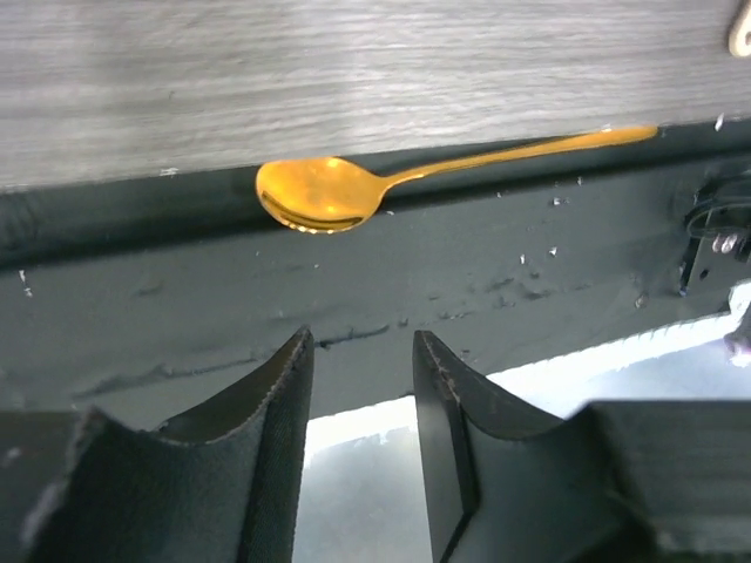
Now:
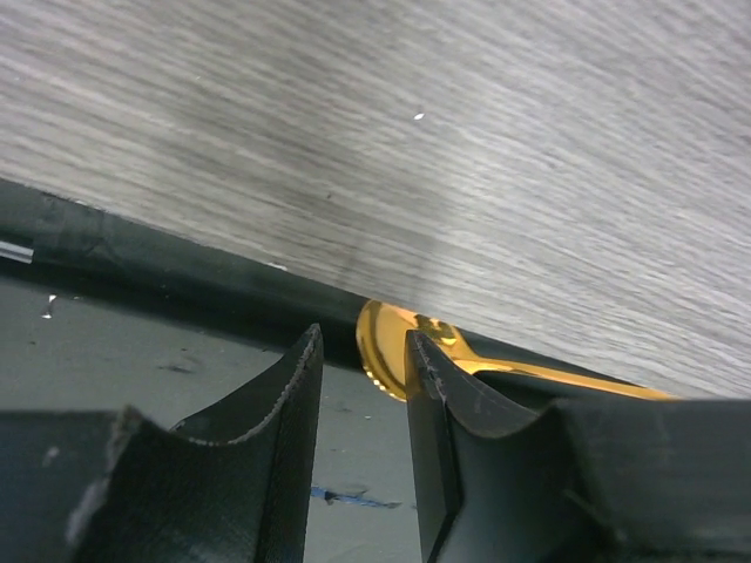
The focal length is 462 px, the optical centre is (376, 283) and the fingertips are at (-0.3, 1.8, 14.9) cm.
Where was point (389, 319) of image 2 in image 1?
[278, 173]
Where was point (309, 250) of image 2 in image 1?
[184, 145]
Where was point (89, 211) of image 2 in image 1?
[11, 198]
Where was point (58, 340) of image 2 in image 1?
[47, 308]
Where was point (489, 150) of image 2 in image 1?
out of view
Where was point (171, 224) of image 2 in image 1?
[70, 175]
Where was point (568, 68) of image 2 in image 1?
out of view
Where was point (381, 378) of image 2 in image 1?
[300, 222]
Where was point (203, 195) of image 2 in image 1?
[77, 140]
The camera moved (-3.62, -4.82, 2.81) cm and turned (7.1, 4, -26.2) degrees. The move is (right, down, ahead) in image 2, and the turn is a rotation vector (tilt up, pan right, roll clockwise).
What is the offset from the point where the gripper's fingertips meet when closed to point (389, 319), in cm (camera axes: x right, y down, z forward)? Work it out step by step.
Same point in image 1: (278, 173)
Lens distortion: small
Corrected for the turn = (278, 173) rotated by (-7.1, -4, 26.2) degrees = (293, 191)
Parallax in y = 191 - 319 = -128 px
Pixels from centre = 191 - 283 = -92 px
Depth = (focal length * move down - pixels from centre * move ahead) / parallax = (462 * (-4.82) - (-92) * 2.81) / (-128) = (-2226.84 - (-258.52)) / (-128) = -1968.32 / (-128) = 15.4 cm
Right of the camera = (x - centre x) * depth / focal length = (389 - 376) * 15.4 / 462 = 0.4 cm
Down from the camera = (y - centre y) * depth / focal length = (319 - 283) * 15.4 / 462 = 1.2 cm
From the fingertips = (right, down, depth) - fingertips = (0.4, 1.2, 15.4) - (-0.3, 1.8, 14.9) = (0.7, -0.6, 0.5) cm
If I closed now, would that point be between the fingertips? maybe
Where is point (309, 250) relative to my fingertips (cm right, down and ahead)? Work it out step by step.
Same point in image 1: (184, 145)
Lens distortion: small
Corrected for the turn = (184, 145) rotated by (-7.1, -4, 26.2) degrees = (223, 125)
Parallax in y = 125 - 250 = -125 px
Pixels from centre = 125 - 283 = -158 px
Depth = (focal length * move down - pixels from centre * move ahead) / parallax = (462 * (-4.82) - (-158) * 2.81) / (-125) = (-2226.84 - (-443.98)) / (-125) = -1782.86 / (-125) = 14.3 cm
Right of the camera = (x - centre x) * depth / focal length = (309 - 376) * 14.3 / 462 = -2.1 cm
Down from the camera = (y - centre y) * depth / focal length = (250 - 283) * 14.3 / 462 = -1.0 cm
From the fingertips = (right, down, depth) - fingertips = (-2.1, -1.0, 14.3) - (-0.3, 1.8, 14.9) = (-1.8, -2.8, -0.6) cm
If I closed now, would that point be between the fingertips? no
